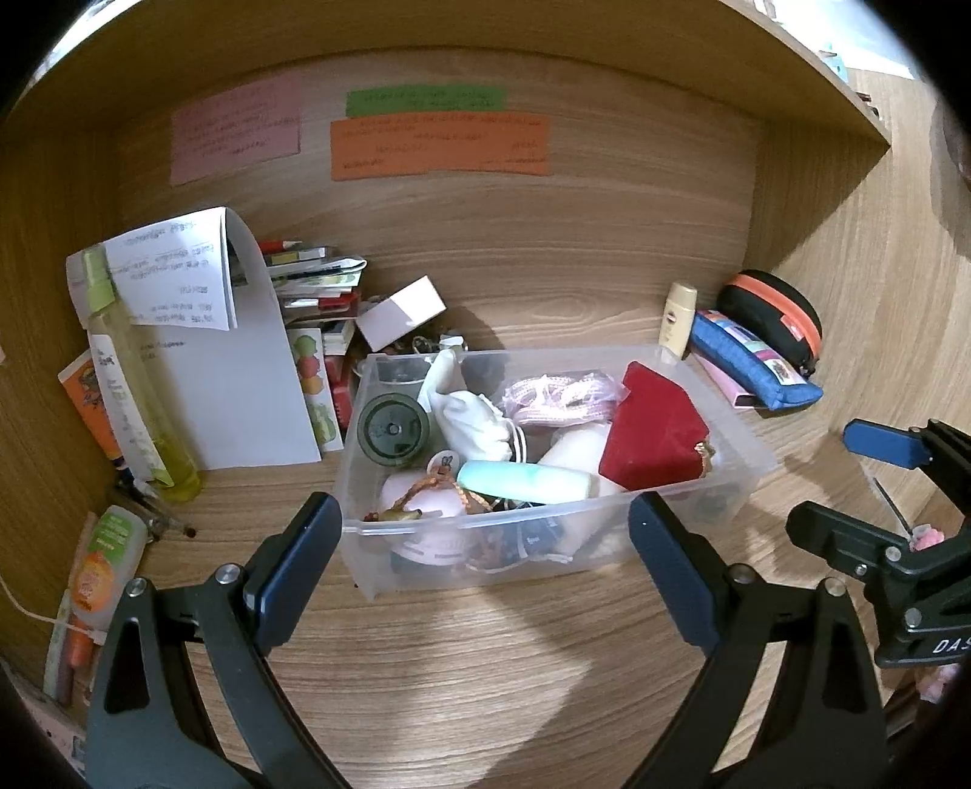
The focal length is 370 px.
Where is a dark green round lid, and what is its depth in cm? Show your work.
Position in the image: (394, 430)
Edges: (393, 392), (393, 466)
Apparent size = 466 - 392 = 74 px
Physical size ≈ 4.1 cm
Distance = focal length · physical size / apparent size = 370 · 4.1 / 74 = 20.5 cm
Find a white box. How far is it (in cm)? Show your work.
Position in the image: (400, 312)
Edges: (363, 336), (437, 291)
Apparent size = √((437 - 363)² + (336 - 291)²) = 87 px
Physical size ≈ 7.2 cm
Distance = focal length · physical size / apparent size = 370 · 7.2 / 87 = 30.6 cm
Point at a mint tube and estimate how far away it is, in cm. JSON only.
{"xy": [525, 482], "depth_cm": 18.8}
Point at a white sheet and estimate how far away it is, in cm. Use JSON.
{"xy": [243, 388], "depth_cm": 24.2}
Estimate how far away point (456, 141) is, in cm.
29.2
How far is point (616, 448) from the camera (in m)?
0.198
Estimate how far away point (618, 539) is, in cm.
19.2
